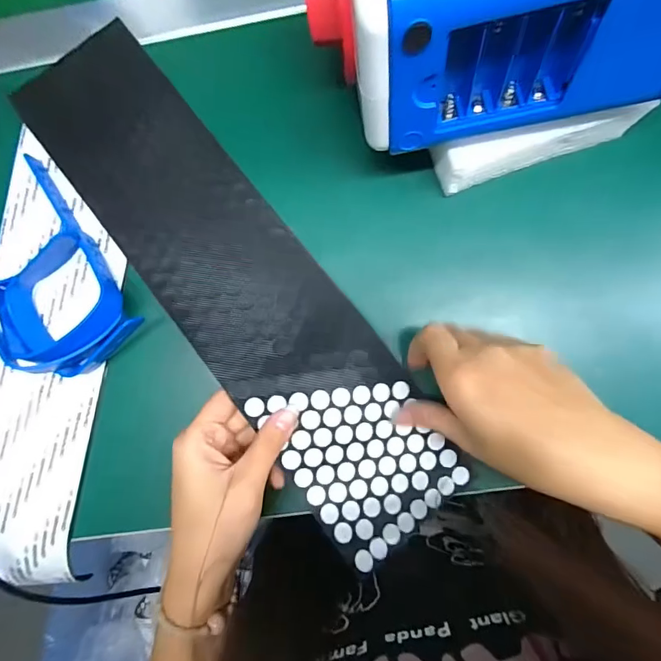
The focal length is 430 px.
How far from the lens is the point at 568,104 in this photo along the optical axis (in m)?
0.23

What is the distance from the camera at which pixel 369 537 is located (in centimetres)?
26.3

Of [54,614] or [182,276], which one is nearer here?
[182,276]

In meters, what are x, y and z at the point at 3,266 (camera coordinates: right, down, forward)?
(-0.240, -0.047, 0.307)

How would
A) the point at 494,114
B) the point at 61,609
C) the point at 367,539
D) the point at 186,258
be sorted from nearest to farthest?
the point at 494,114, the point at 367,539, the point at 186,258, the point at 61,609

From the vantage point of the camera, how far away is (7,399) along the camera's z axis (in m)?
0.30

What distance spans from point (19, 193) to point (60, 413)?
164 mm

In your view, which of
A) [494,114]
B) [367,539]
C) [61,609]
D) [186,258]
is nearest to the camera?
[494,114]

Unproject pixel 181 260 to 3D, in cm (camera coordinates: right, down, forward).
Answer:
(-10.1, -4.7, 28.8)

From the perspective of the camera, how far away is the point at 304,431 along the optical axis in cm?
26.5

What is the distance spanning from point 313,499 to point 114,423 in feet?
0.53

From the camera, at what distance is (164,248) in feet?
0.95

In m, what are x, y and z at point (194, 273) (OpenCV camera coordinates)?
(-0.092, -0.038, 0.286)

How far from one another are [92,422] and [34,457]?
0.05 meters

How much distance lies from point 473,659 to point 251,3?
1.431ft

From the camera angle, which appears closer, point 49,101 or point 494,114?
point 494,114

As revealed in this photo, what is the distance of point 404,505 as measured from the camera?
0.27 m

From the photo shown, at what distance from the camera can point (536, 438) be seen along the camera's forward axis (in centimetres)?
20.6

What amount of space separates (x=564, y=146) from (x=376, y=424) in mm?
212

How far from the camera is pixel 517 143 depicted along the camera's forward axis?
0.863 feet

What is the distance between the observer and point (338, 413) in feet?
0.89

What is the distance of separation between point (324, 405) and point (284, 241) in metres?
0.12

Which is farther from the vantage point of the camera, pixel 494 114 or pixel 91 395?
pixel 91 395
